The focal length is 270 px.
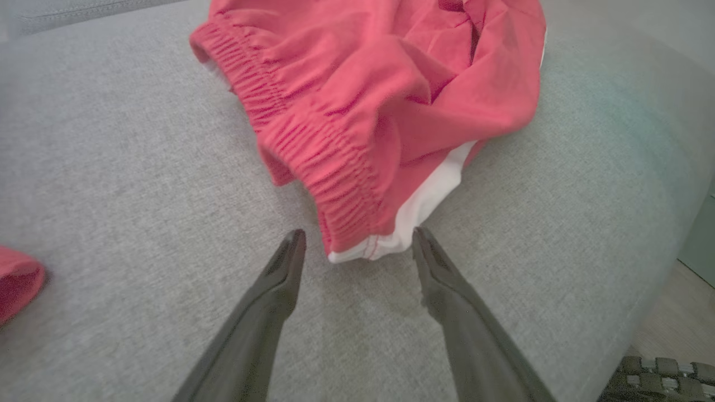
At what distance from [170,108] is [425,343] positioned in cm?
18.3

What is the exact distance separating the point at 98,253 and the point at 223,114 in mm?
93

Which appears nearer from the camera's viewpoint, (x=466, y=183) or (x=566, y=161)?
(x=466, y=183)

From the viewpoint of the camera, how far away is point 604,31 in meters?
0.34

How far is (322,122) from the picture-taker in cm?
8.4

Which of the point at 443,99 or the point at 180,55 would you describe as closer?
the point at 443,99

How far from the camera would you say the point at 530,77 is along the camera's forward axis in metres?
0.19

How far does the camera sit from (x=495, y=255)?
0.14m

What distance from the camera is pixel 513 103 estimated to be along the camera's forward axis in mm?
167

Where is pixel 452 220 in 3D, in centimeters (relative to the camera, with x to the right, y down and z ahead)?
(4.9, 0.4, 14.1)

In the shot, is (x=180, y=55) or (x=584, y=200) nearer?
(x=584, y=200)

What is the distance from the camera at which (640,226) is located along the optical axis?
6.78 inches

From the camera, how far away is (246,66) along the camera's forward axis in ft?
0.40

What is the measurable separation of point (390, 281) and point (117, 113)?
176 mm

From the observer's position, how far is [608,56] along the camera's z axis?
0.939 feet

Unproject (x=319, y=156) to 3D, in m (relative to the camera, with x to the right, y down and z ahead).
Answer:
(-0.011, -0.017, 0.083)

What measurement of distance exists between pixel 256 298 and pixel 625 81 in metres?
0.39
